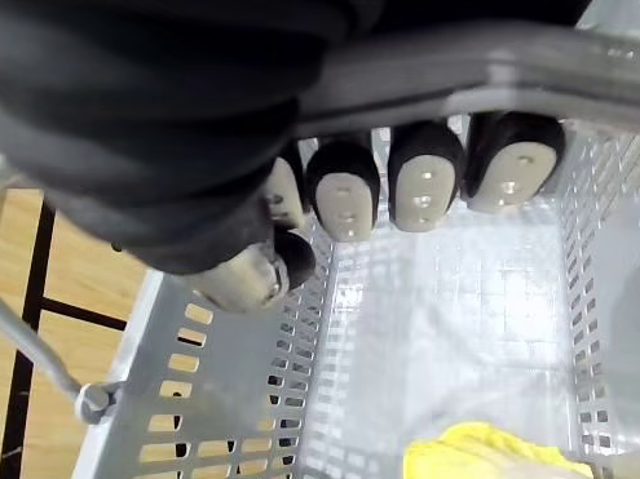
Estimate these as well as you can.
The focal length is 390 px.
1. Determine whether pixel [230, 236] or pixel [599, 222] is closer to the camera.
Pixel [230, 236].
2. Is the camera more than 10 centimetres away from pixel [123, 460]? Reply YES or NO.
YES.
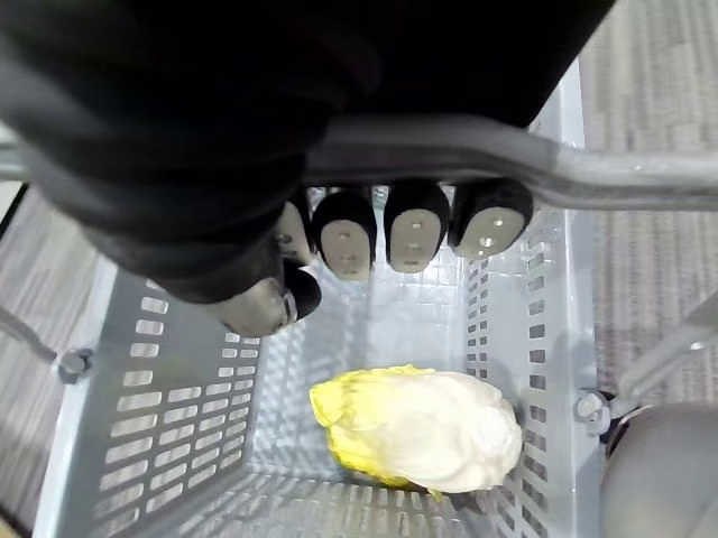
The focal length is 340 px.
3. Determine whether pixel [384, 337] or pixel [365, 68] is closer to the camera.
Pixel [365, 68].
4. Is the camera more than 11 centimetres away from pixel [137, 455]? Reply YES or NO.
YES.
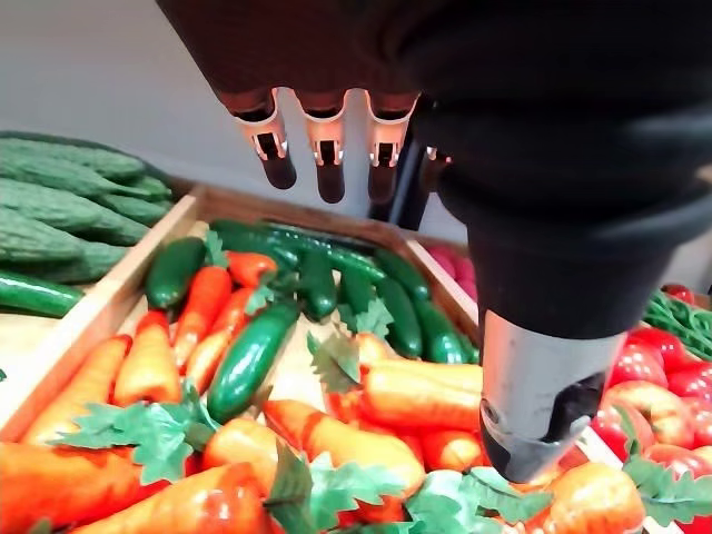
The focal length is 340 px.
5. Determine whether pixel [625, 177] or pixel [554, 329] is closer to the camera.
Pixel [625, 177].
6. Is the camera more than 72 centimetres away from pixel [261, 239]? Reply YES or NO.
NO.
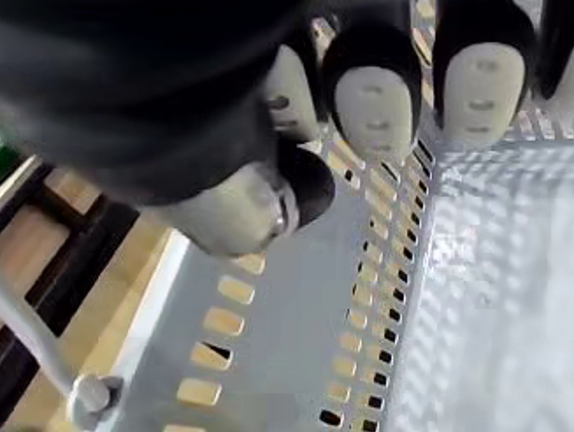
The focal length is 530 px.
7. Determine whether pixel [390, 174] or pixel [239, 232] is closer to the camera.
Pixel [239, 232].
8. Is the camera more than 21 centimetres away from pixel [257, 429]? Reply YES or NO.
YES.
